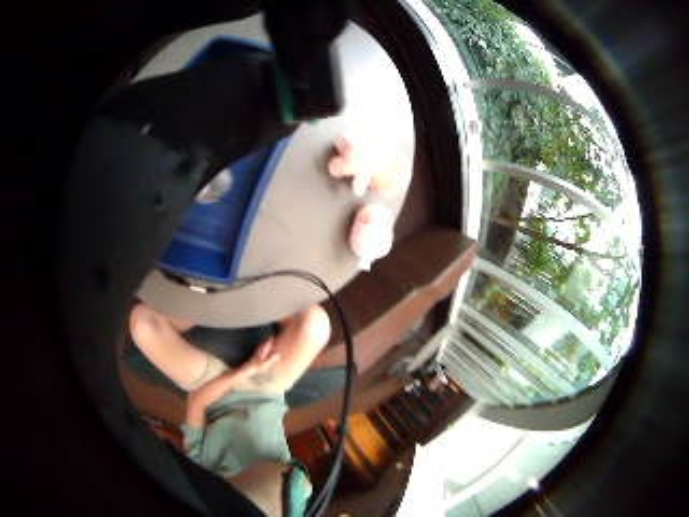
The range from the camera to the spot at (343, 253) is 46.2 cm.
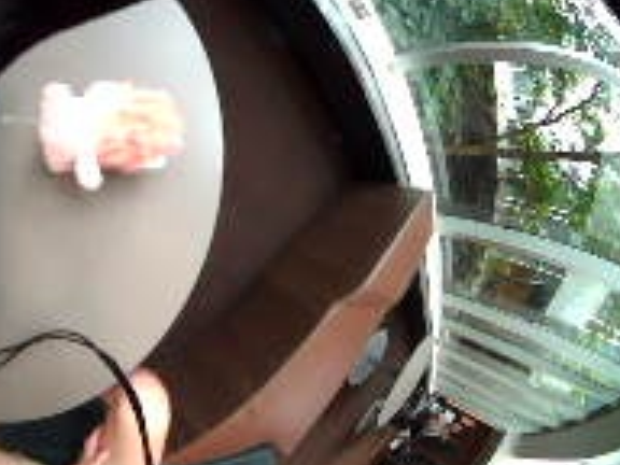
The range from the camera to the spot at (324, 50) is 90.3 cm.
